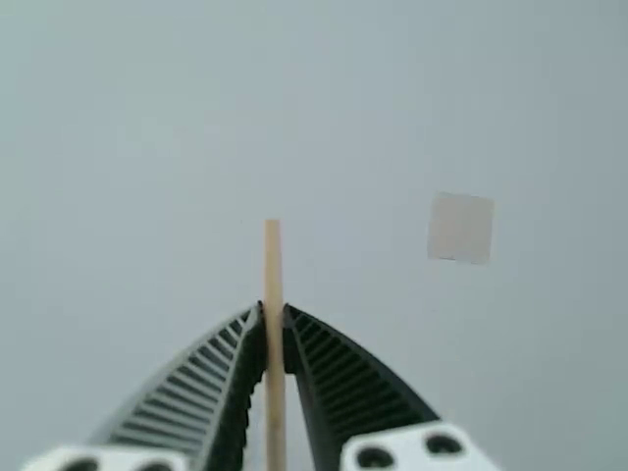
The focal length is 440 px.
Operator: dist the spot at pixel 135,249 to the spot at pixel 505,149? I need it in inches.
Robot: Around 11.6 in
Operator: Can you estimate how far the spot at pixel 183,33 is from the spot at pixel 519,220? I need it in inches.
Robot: Around 11.5 in
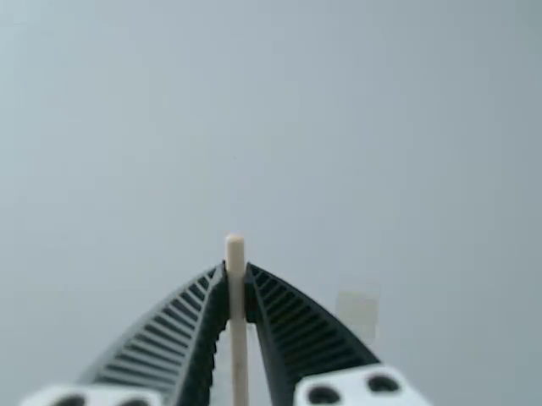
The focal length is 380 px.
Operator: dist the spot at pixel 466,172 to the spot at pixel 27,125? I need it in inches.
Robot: Around 20.8 in
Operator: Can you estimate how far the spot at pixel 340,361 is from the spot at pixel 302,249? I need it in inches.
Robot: Around 14.8 in
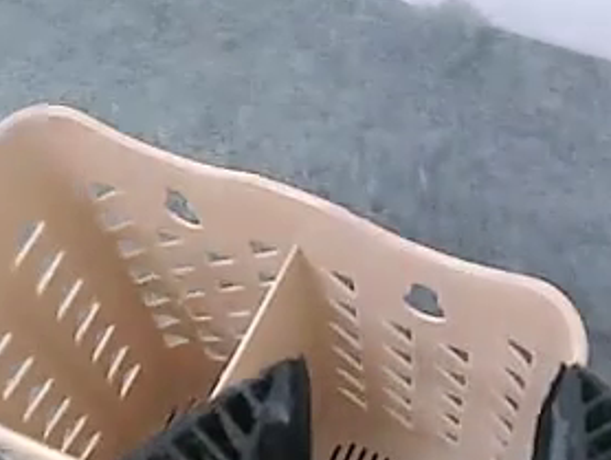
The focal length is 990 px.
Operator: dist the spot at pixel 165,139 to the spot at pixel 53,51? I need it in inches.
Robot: Around 3.1 in
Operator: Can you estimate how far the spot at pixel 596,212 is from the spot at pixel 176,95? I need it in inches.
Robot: Around 7.6 in
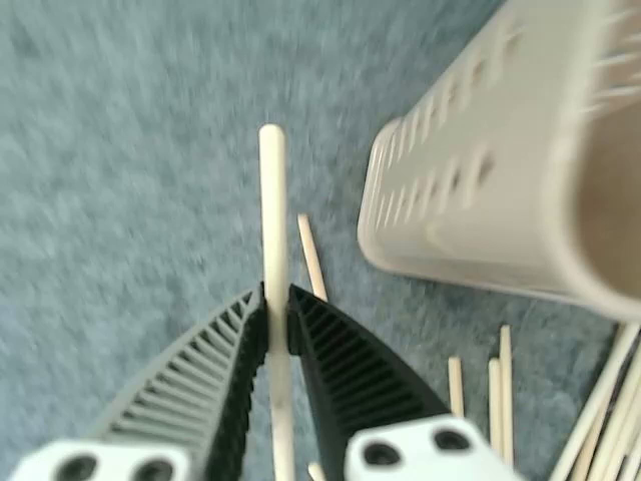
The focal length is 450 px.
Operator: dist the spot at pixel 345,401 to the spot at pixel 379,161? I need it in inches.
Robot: Around 5.4 in
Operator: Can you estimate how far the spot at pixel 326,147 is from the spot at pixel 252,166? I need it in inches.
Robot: Around 1.4 in
